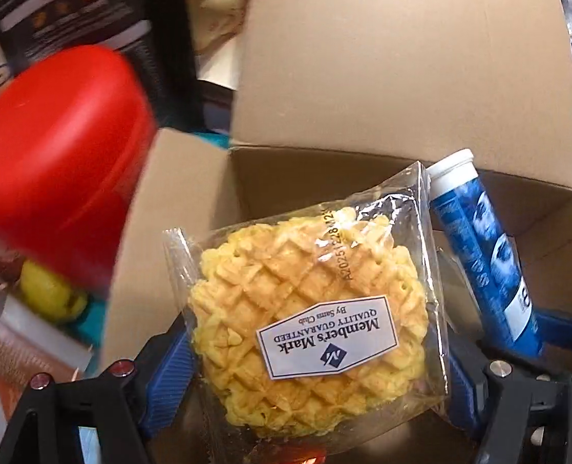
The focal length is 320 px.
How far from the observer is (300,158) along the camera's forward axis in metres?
0.154

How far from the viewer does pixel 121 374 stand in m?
0.071

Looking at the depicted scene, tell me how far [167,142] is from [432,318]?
11.9cm

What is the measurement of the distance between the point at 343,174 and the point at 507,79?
0.119 metres

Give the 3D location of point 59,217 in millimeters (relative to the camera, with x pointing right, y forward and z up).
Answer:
(-81, 91, 4)

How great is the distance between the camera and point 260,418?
0.288ft

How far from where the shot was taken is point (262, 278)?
9.7cm

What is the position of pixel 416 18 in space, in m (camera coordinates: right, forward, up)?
(0.070, 0.133, 0.118)

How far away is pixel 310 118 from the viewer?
145 mm

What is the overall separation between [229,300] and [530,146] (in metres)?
0.183

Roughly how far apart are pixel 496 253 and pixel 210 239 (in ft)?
0.385

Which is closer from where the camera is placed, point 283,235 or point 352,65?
point 283,235

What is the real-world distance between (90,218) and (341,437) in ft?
0.386

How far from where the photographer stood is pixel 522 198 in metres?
0.160

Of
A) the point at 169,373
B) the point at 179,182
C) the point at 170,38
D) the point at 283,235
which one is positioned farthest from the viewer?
the point at 170,38

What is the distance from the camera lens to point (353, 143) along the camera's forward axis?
14.6cm

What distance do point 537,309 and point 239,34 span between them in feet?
0.924

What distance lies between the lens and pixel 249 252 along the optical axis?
0.100 meters

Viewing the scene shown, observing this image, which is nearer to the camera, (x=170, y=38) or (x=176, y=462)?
(x=176, y=462)

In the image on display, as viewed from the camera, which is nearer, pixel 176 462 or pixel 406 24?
pixel 176 462

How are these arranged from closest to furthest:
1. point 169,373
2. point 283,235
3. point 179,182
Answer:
point 169,373 < point 283,235 < point 179,182

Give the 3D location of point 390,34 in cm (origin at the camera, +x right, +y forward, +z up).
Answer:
(5.4, 13.6, 10.5)

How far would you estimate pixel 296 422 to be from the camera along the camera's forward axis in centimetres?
8.6
